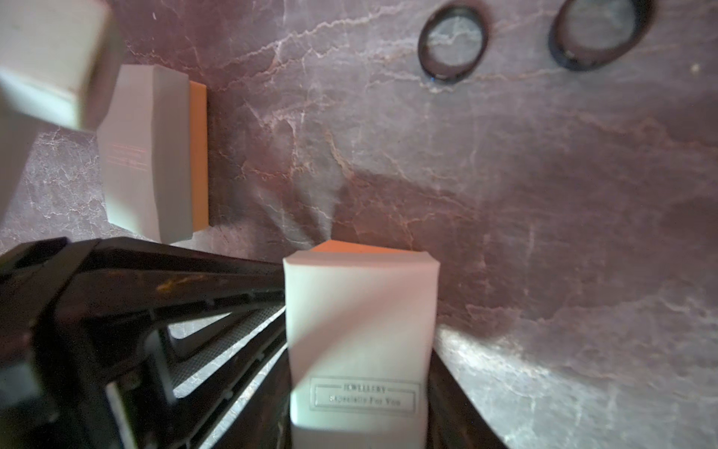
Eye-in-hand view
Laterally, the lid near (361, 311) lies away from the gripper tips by 2 mm to the right.
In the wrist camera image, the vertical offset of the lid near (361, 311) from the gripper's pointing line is 28 mm up.
